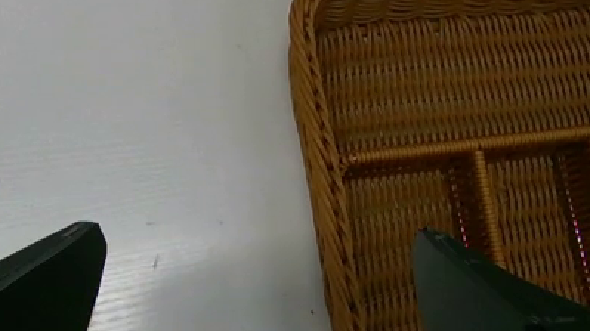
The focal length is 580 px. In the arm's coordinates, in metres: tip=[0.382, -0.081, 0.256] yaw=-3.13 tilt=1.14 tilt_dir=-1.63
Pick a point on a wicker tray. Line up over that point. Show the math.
Wicker tray: pixel (528, 105)
Spot straight below the gripper: (214, 290)
Gap right in the picture ≈ 0.228 m
Gap up in the picture ≈ 0.137 m
Picture right, in the arm's axes = (cos(yaw), sin(yaw)) = (cos(-3.13), sin(-3.13)) = (-1.000, -0.012)
Picture up, in the arm's axes = (-sin(yaw), cos(yaw)) = (0.012, -1.000)
Move = gap right × picture right + gap up × picture up = 0.228 × (-1.000, -0.012) + 0.137 × (0.012, -1.000) = (-0.226, -0.140) m
Goal = tip + move = (0.382, -0.081) + (-0.226, -0.140) = (0.156, -0.221) m
Length of the move = √((-0.226)² + (-0.140)²) = 0.266 m
Lined up before moving (within 0.02 m)? 0.266 ≥ 0.02, so no
